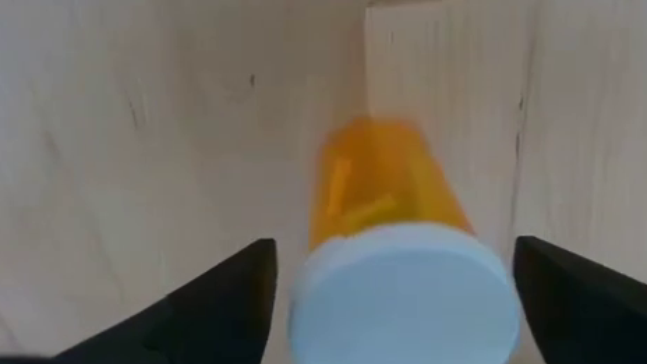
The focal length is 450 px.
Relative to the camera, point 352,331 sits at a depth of 0.08 m.
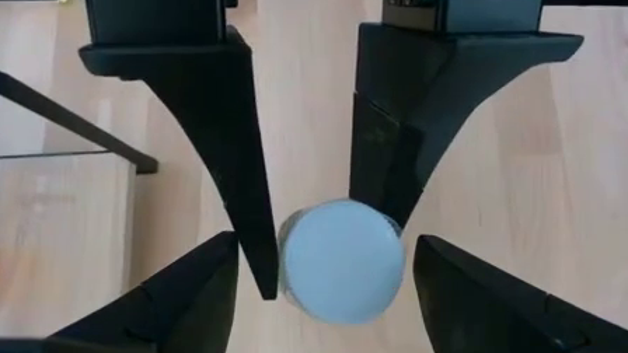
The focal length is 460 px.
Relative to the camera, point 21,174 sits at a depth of 0.32 m.
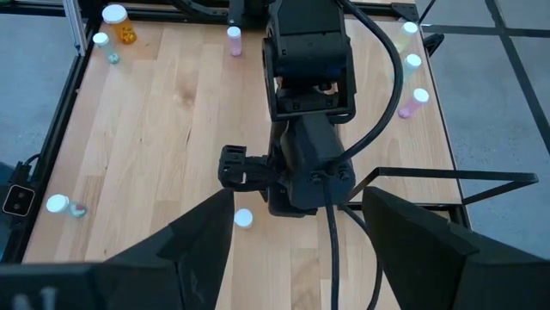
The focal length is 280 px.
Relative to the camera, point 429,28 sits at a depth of 1.80 m.
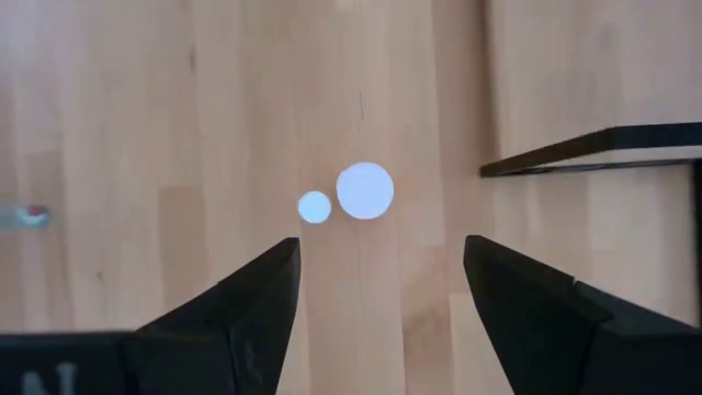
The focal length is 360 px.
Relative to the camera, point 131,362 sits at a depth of 0.04 m.
